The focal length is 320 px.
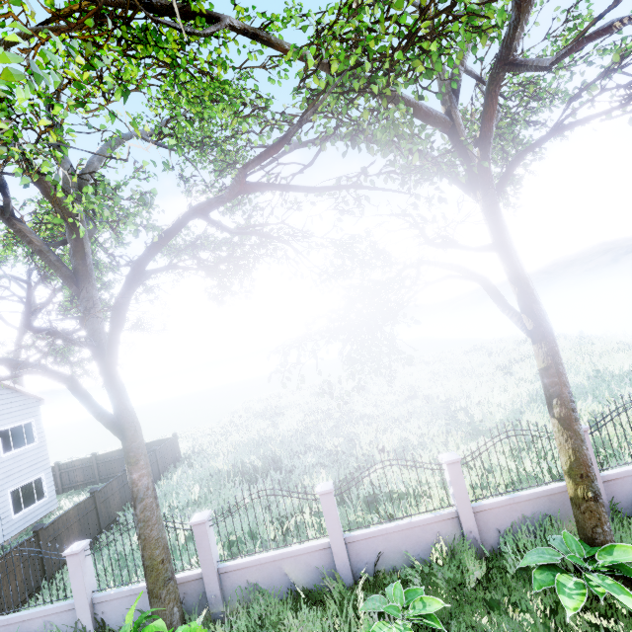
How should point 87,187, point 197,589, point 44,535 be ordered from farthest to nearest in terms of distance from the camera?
point 44,535 > point 197,589 > point 87,187

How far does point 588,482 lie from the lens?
21.9 ft

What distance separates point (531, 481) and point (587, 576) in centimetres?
436

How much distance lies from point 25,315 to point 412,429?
16.5 metres

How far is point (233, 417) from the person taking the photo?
31.0 meters

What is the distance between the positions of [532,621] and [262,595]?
5.90m

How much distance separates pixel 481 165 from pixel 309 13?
11.6 ft

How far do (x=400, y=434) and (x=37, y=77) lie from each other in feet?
53.5

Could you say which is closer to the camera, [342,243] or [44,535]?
[342,243]

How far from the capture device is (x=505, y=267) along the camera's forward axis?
23.7ft

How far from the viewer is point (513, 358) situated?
84.5 feet

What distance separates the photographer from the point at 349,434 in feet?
60.1

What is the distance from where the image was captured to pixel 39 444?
1752 centimetres

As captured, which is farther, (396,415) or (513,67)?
(396,415)

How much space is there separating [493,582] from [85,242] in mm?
11985

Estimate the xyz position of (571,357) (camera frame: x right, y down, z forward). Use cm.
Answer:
(1910, 314, 2364)

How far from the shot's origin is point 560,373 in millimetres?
6938

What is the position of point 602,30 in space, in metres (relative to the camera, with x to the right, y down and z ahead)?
(2.47, -2.46, 2.72)

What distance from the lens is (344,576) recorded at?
25.8 ft

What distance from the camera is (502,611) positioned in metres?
6.45

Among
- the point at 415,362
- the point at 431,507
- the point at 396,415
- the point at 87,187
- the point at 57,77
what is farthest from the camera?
the point at 415,362

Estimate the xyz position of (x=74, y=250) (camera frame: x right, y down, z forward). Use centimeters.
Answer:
(-556, -151, 728)

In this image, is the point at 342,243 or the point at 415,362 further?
the point at 415,362
